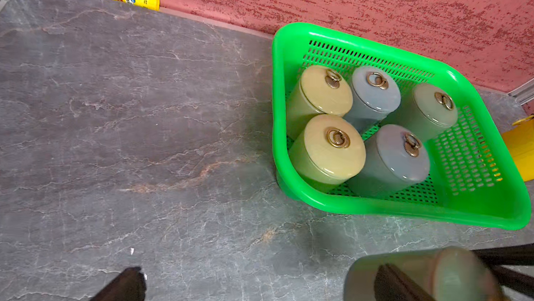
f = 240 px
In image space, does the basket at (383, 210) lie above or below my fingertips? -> Above
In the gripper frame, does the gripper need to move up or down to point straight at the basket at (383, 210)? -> Down
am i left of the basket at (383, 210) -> Yes
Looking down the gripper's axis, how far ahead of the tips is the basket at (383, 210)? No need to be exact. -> 0.13 metres
